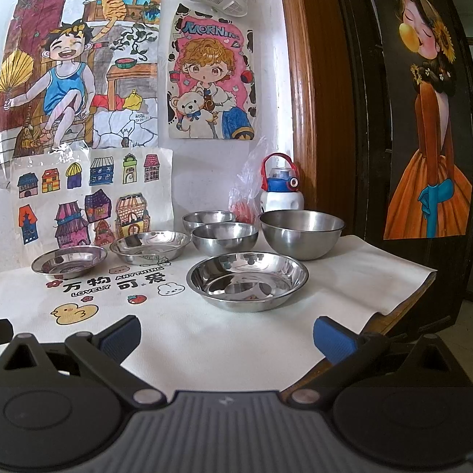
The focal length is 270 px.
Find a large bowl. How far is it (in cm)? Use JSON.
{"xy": [305, 235], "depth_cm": 43.3}
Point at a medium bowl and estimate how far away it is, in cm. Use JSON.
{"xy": [212, 245], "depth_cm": 46.8}
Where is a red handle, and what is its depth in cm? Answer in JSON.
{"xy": [263, 170], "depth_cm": 64.8}
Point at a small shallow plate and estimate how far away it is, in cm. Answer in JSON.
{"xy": [64, 263], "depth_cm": 48.6}
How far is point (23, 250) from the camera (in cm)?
46.6
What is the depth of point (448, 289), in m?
1.03
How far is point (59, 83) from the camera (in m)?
0.41
